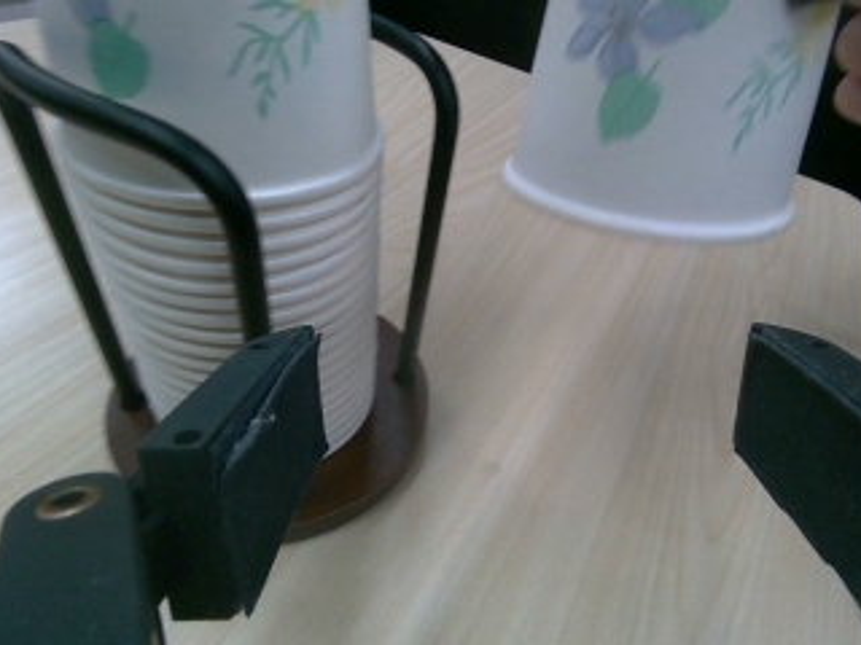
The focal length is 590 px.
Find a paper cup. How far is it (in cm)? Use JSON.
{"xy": [676, 81], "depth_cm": 11.0}
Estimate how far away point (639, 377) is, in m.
0.264
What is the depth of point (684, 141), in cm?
11.5
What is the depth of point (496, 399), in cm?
23.8
